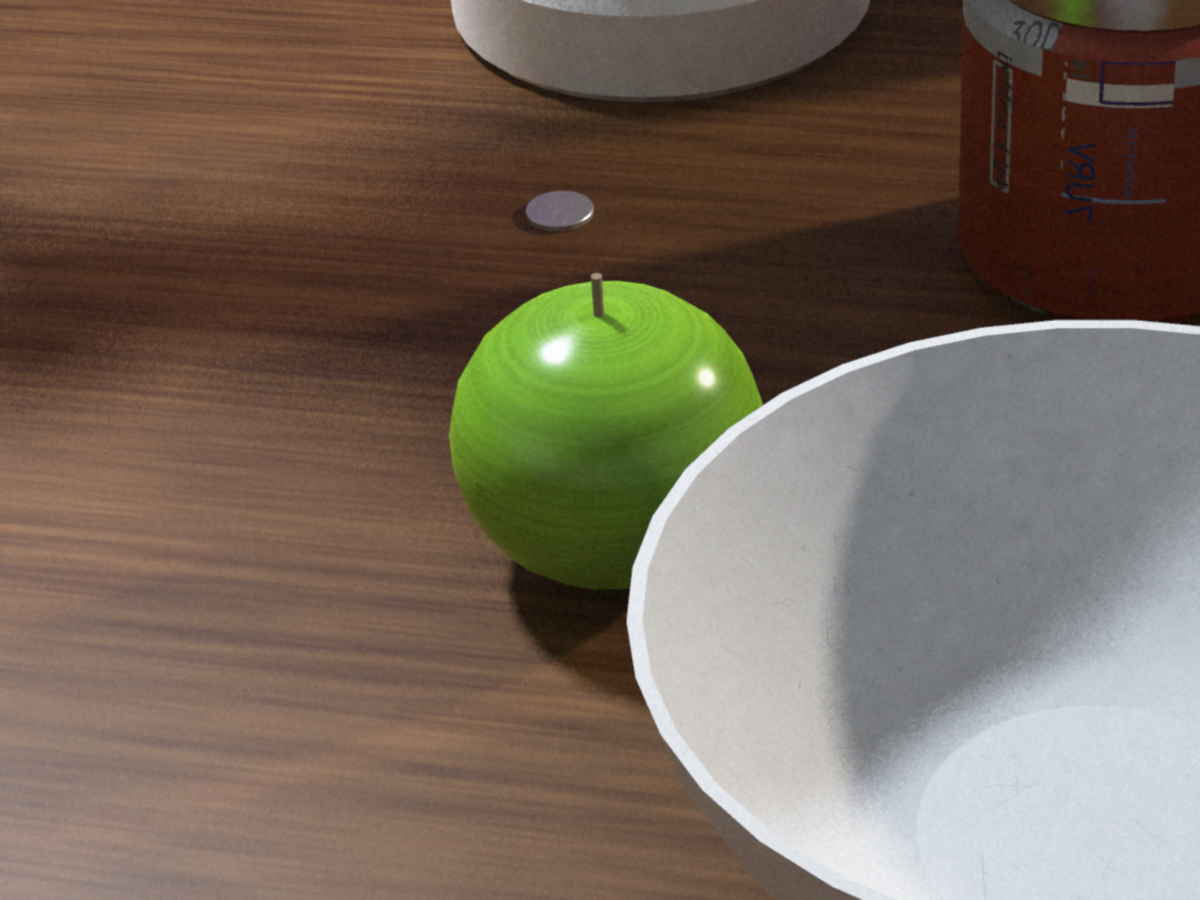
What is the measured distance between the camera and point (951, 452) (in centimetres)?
62.0

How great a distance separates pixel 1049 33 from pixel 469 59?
23.9 cm

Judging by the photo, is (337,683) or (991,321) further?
(991,321)

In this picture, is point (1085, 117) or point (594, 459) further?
point (1085, 117)

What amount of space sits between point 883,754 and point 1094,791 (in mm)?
45

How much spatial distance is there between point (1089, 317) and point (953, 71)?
148mm

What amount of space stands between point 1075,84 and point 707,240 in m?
0.130

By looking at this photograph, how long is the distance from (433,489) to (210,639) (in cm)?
7.3

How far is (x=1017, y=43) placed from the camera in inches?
27.22

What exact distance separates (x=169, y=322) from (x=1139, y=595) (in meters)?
0.283

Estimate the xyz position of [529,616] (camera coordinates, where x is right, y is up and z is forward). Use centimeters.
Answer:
(-1.6, -3.9, 65.0)

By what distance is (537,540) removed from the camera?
24.62 inches

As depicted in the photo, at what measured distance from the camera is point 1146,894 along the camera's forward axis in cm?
56.2

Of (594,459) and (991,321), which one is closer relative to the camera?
(594,459)

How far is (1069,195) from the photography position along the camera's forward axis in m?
0.705

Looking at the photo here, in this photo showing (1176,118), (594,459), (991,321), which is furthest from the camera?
(991,321)

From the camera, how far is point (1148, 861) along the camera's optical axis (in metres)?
0.569

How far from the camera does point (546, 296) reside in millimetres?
643

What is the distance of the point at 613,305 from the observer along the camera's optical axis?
631mm

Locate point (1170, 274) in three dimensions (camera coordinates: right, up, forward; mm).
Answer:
(146, 45, 715)

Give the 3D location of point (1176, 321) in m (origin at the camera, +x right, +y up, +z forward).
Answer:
(0.151, 0.034, 0.731)

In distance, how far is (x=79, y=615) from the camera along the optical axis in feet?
2.164

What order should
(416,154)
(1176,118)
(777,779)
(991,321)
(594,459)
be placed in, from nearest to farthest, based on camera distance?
(777,779), (594,459), (1176,118), (991,321), (416,154)
